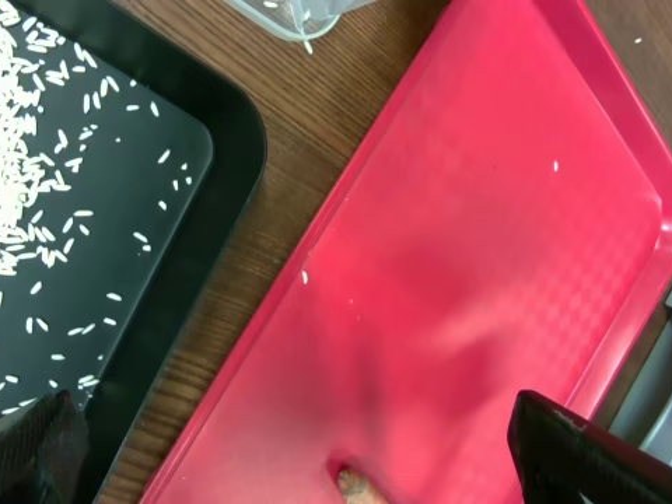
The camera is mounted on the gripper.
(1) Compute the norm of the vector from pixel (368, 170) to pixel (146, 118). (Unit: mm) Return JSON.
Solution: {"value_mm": 112}
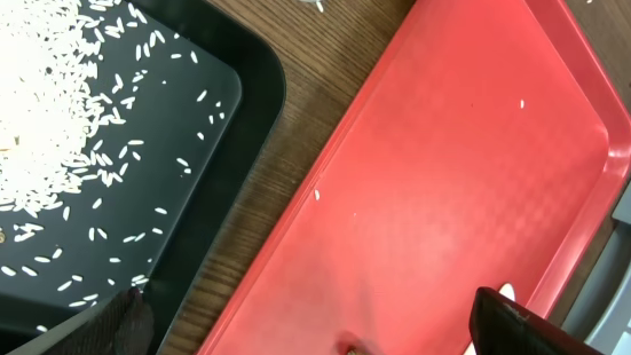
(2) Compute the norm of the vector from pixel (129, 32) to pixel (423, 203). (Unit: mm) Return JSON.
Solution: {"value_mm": 213}
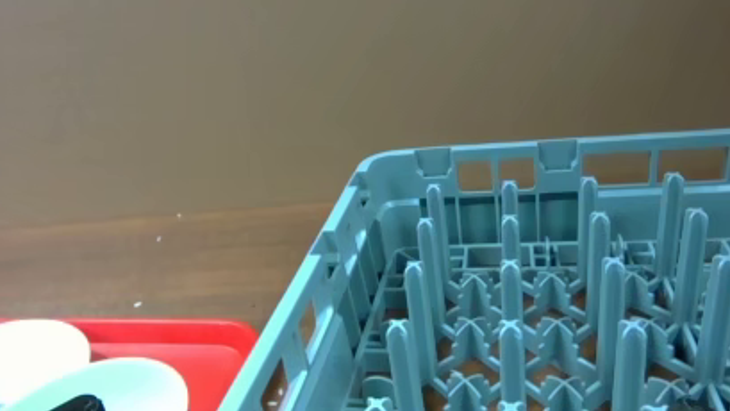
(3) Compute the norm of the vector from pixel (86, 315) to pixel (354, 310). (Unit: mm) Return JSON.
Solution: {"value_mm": 270}
